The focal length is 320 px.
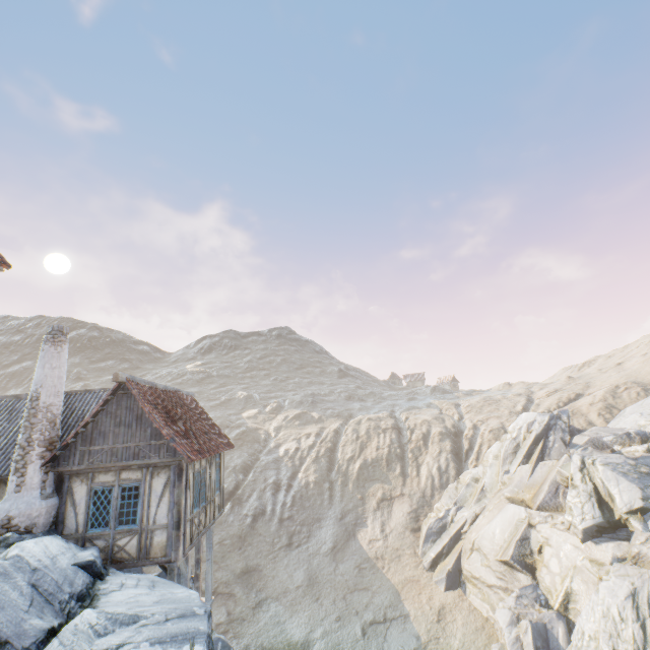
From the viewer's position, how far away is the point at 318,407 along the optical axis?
65312 mm

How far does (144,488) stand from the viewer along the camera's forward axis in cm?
1092

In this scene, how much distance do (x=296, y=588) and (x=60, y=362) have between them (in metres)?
24.6

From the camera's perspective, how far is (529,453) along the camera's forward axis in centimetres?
2703

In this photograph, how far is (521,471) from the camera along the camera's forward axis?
86.6 feet

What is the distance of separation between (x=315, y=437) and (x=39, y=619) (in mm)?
45075

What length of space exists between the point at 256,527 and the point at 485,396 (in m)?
43.7

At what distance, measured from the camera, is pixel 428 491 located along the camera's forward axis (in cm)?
3425

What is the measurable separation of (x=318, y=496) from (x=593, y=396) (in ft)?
116

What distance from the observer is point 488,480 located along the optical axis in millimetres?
29719

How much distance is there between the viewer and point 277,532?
3131 cm

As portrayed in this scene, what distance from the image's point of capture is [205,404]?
67938 millimetres

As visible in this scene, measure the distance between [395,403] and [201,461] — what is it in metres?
60.1

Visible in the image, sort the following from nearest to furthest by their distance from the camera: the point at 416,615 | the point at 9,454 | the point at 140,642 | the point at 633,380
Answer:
the point at 140,642 → the point at 9,454 → the point at 416,615 → the point at 633,380

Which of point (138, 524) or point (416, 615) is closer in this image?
point (138, 524)

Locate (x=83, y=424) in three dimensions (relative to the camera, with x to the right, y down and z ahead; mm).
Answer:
(-8141, 3342, 10969)

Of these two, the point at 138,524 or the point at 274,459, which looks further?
the point at 274,459

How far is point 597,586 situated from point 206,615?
19.9 meters

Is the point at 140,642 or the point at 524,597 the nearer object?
the point at 140,642

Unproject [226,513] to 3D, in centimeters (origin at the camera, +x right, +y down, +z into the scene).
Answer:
(-1013, 1947, 3359)

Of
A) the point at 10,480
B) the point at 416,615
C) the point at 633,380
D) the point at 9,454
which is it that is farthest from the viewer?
the point at 633,380

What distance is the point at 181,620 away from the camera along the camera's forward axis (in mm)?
6672

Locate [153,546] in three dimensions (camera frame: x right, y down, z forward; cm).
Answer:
(-552, 716, 1048)
